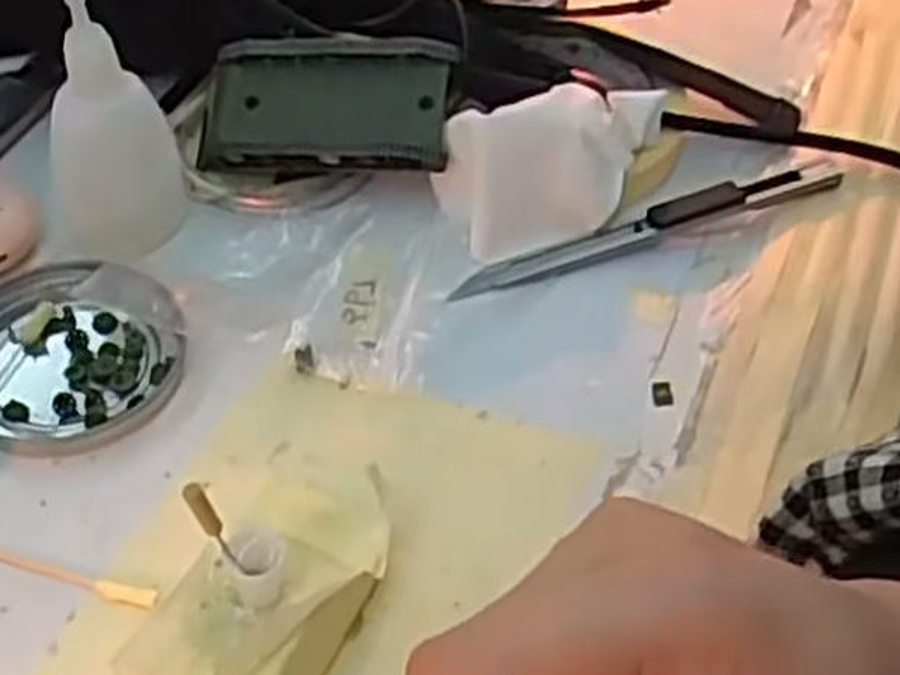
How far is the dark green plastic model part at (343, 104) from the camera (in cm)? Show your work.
Edge pixels: (204, 104), (448, 106)
Actual size ≈ 8.9 cm
Size in pixels = √((448 − 204)² + (106 − 104)²) = 244 px
Focal length ≈ 1150 px
Distance from the camera = focal length × actual size ÷ size in pixels = 1150 × 8.9 ÷ 244 = 41.9 cm
